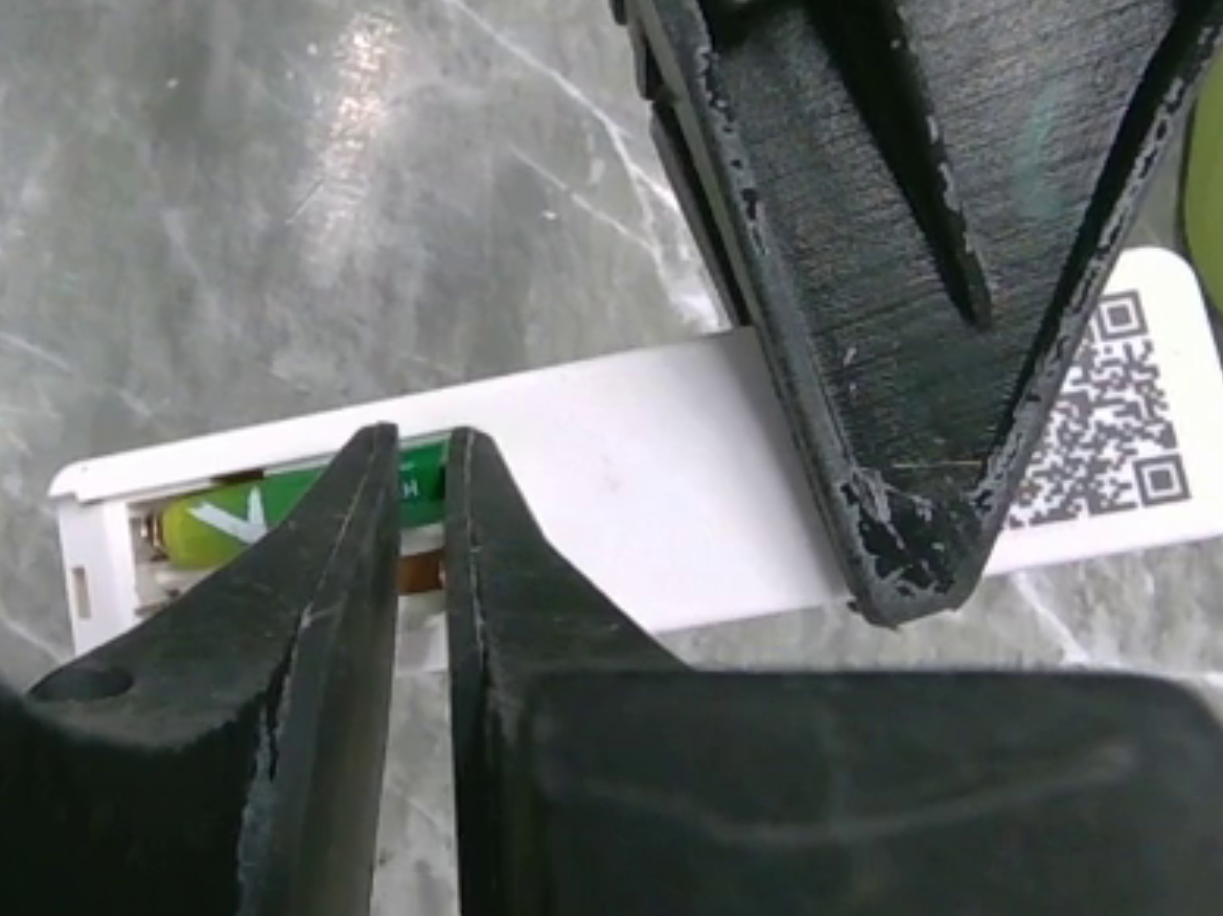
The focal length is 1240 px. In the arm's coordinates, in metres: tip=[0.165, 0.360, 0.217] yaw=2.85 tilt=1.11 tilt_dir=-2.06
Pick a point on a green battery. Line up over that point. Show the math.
Green battery: pixel (208, 525)
Spot straight below the gripper: (184, 515)
Offset right in the image ≈ -0.021 m
Offset up in the image ≈ -0.007 m
Image right, in the arm's axes = (cos(yaw), sin(yaw)) = (cos(2.85), sin(2.85)) = (-0.958, 0.287)
Image up, in the arm's axes = (-sin(yaw), cos(yaw)) = (-0.287, -0.958)
Move = offset right × image right + offset up × image up = -0.021 × (-0.958, 0.287) + (-0.007) × (-0.287, -0.958) = (0.022, 0.001) m
Target = tip + move = (0.165, 0.360) + (0.022, 0.001) = (0.187, 0.361) m
Distance to move = √(0.022² + 0.001²) = 0.022 m
Already lined up (within 0.02 m)? 0.022 ≥ 0.02, so no
